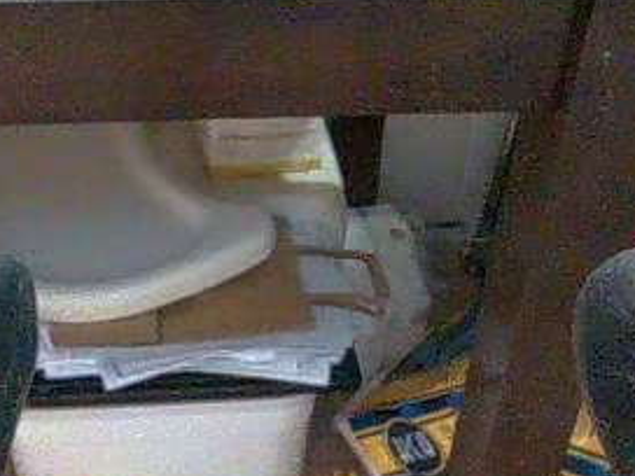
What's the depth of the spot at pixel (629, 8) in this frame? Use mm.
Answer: Roughly 499 mm.
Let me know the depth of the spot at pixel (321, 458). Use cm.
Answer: Roughly 111.7 cm.
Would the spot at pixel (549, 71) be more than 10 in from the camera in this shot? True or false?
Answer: True.
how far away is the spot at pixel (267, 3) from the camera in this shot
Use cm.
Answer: Roughly 47.0 cm.
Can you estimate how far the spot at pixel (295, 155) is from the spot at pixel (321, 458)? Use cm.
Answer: Roughly 35.8 cm.
